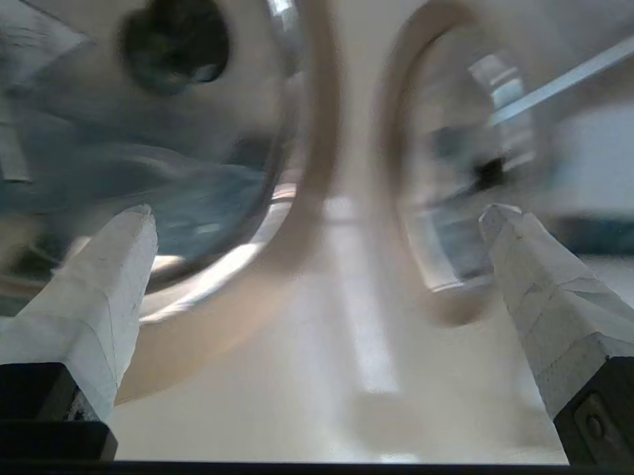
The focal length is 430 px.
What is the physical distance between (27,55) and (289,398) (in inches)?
8.81

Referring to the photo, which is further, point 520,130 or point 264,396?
point 520,130

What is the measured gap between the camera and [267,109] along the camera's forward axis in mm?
246

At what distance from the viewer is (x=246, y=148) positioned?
9.29 inches

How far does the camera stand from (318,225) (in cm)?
28.0

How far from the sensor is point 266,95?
245mm

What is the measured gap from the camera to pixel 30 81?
159mm

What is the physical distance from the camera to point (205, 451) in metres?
0.223

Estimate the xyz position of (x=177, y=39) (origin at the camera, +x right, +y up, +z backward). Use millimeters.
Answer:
(-69, 97, -205)

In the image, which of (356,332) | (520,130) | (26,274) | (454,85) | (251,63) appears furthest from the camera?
(520,130)

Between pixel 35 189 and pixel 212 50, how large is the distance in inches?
4.44

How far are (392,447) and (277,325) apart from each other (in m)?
0.172

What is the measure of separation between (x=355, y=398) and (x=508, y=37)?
0.419 metres

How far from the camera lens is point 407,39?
348mm

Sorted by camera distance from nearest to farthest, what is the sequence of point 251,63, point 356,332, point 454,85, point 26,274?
point 26,274 → point 251,63 → point 356,332 → point 454,85

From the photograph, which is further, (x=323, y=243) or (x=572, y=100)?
(x=572, y=100)

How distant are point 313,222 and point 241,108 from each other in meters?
0.084

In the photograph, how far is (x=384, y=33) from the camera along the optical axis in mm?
327

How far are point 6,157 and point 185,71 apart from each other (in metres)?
0.092

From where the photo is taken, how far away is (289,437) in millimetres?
265

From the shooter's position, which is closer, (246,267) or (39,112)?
(39,112)

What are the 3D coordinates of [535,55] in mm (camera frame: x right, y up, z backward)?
(259, 218, -531)

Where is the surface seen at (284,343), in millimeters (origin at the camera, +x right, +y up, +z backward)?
(-20, -65, -260)
